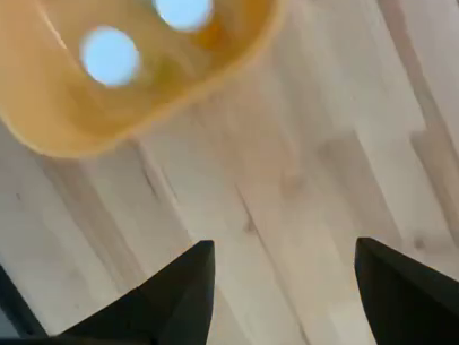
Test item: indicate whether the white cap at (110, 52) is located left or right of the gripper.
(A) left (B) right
A
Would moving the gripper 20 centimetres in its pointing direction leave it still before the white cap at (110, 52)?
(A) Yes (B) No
B
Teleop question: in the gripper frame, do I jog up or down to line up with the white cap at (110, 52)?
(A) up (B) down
A
